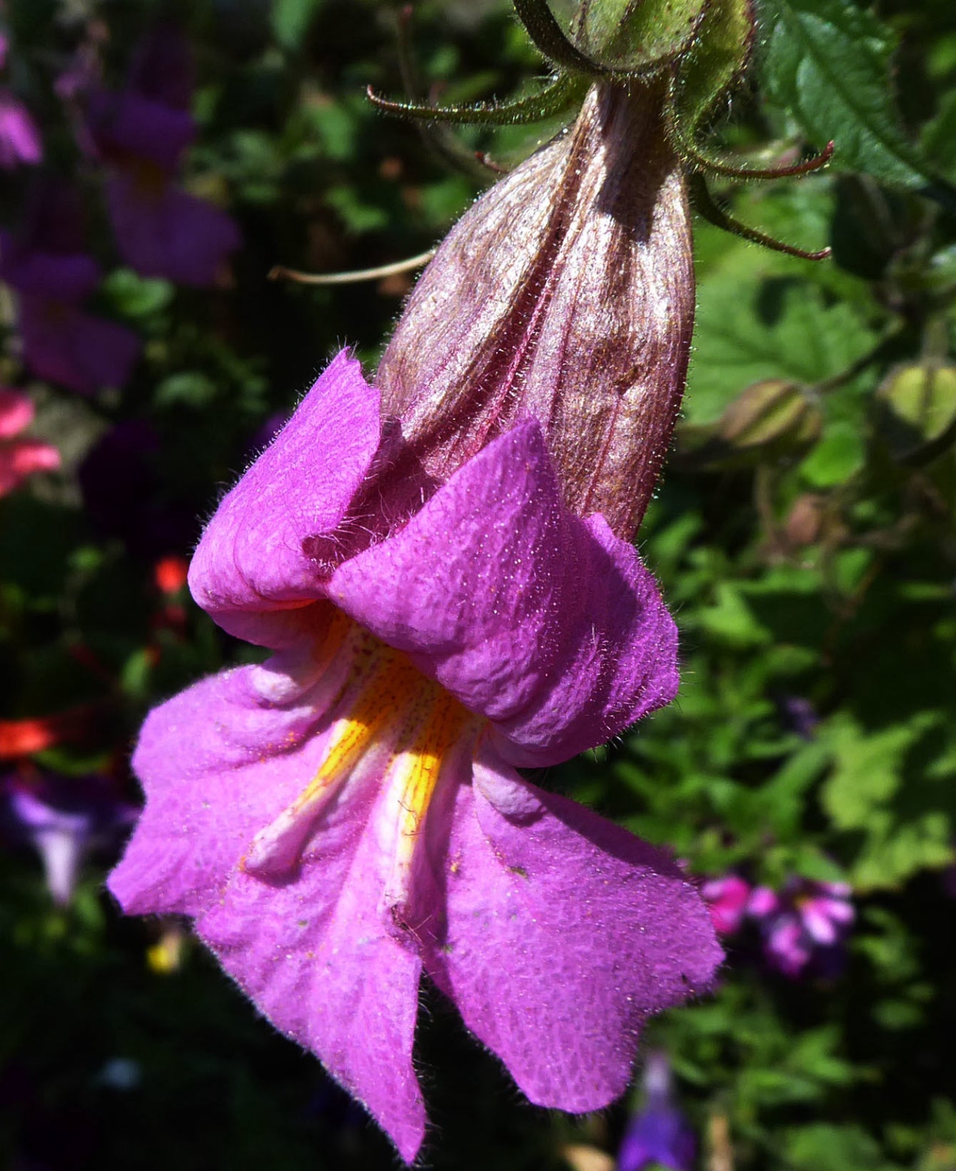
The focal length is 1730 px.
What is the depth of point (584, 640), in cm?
12.4
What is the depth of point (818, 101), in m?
0.149
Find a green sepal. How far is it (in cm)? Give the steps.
Pixel: (495, 113)
Edges: (381, 109), (582, 97)
Apparent span = √((582 - 381)² + (109 - 97)²) = 201 px
True span ≈ 1.6 cm
Depth = focal length × true span / apparent span = 1730 × 1.6 / 201 = 13.8 cm
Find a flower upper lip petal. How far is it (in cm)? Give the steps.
Pixel: (519, 605)
Edges: (414, 517), (648, 709)
Apparent span = √((648 - 414)² + (709 - 517)²) = 303 px
True span ≈ 2.1 cm
Depth = focal length × true span / apparent span = 1730 × 2.1 / 303 = 12.0 cm
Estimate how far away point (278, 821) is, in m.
0.139
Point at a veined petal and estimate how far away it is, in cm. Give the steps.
Pixel: (333, 966)
Edges: (301, 861), (407, 1159)
Apparent span = √((407 - 301)² + (1159 - 861)²) = 316 px
True span ≈ 2.6 cm
Depth = focal length × true span / apparent span = 1730 × 2.6 / 316 = 14.2 cm
